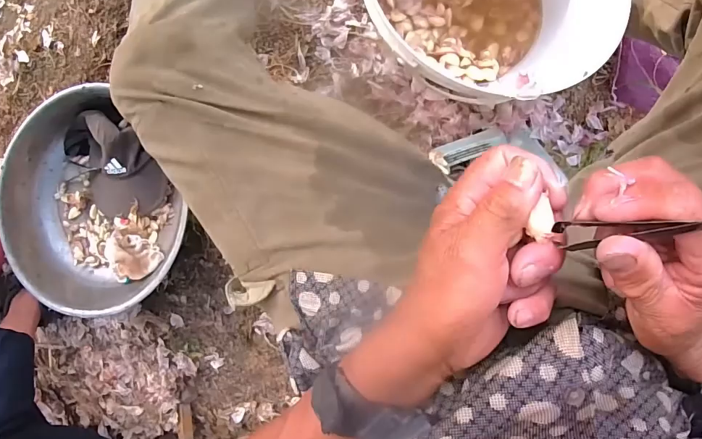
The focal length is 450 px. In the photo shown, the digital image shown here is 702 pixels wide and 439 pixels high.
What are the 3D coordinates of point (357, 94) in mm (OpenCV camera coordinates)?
(7, -197, 684)

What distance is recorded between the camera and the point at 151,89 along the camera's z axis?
1.204 feet

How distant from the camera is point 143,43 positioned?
371 mm

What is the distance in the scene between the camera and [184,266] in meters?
0.81

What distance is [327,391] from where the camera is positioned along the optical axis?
25.7 cm

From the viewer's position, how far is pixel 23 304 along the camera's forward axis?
71.4cm

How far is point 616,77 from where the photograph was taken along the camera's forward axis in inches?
25.40

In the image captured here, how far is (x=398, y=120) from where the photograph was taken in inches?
26.27

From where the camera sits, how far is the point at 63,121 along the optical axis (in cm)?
67.7

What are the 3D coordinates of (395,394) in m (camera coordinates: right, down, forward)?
(0.025, 0.101, 0.245)

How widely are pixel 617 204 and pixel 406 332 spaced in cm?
12.8

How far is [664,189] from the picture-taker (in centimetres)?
16.8

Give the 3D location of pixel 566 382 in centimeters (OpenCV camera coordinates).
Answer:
(12.4, 9.1, 22.4)
